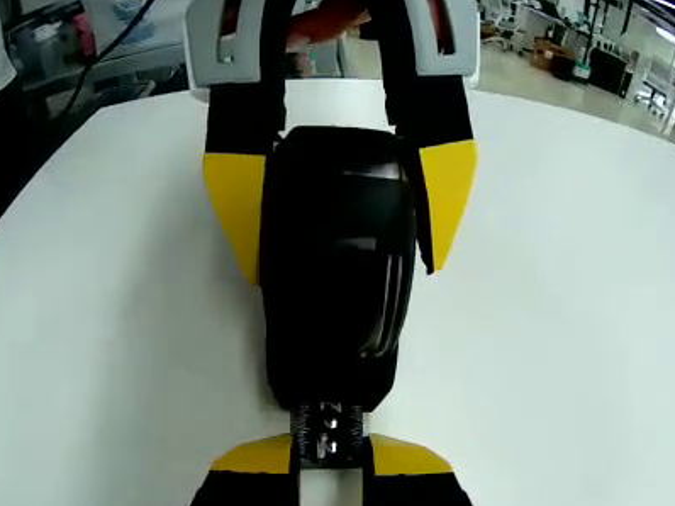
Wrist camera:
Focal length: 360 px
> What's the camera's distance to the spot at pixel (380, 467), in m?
0.083m.
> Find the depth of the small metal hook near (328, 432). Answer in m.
0.107m.
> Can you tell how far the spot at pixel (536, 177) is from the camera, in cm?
25.9cm.
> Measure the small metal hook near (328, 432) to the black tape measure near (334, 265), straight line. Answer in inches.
2.2in.
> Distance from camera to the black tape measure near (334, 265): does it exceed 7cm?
Yes.
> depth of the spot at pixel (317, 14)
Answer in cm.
11.8cm.
